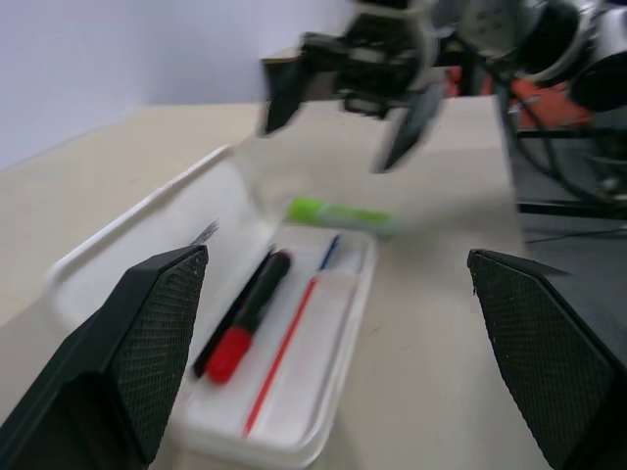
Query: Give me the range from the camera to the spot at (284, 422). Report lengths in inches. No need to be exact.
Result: 7 in
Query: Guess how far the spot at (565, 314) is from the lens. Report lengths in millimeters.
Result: 65 mm
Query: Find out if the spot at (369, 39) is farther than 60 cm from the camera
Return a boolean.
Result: false
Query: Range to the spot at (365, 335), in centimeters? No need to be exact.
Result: 22 cm
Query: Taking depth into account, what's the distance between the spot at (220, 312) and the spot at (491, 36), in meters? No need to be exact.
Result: 0.27 m
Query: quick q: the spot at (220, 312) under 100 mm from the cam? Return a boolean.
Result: false
